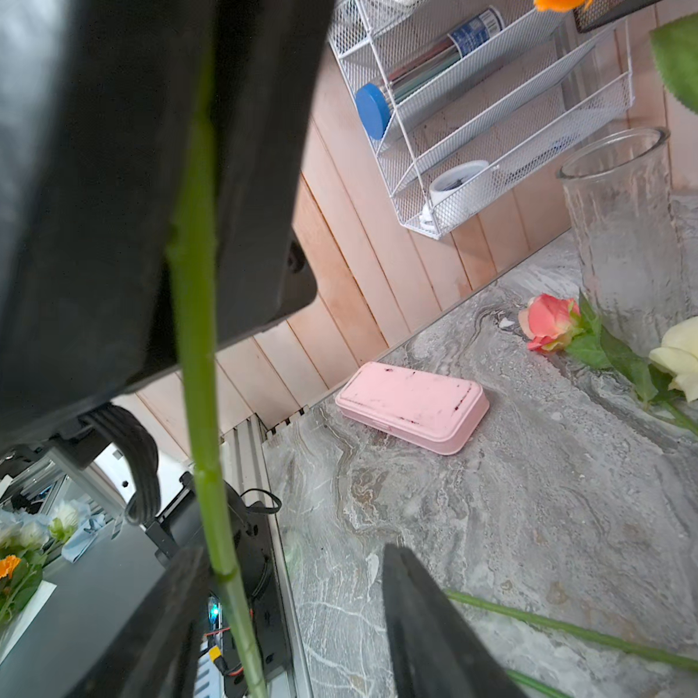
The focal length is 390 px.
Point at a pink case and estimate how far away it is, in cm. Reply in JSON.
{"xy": [426, 408], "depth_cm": 46.9}
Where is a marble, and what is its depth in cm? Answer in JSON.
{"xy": [585, 519], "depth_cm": 32.2}
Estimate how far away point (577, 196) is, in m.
0.356
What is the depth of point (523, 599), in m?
0.303
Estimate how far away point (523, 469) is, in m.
0.381
